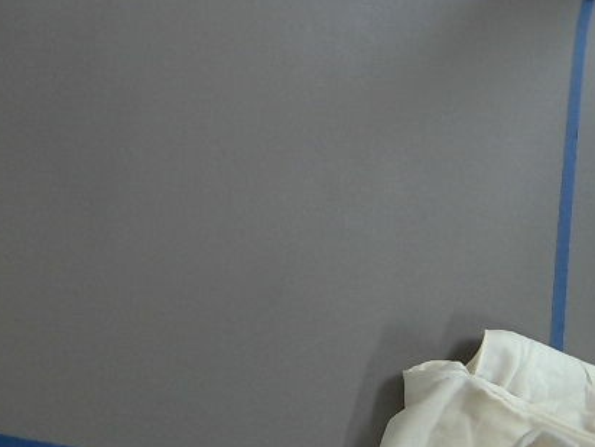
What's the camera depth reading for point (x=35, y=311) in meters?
It's about 0.293 m away.
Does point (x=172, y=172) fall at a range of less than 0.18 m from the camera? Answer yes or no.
no
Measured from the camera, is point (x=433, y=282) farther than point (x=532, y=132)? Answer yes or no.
no
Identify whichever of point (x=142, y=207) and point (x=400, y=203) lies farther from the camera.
Point (x=400, y=203) is farther.
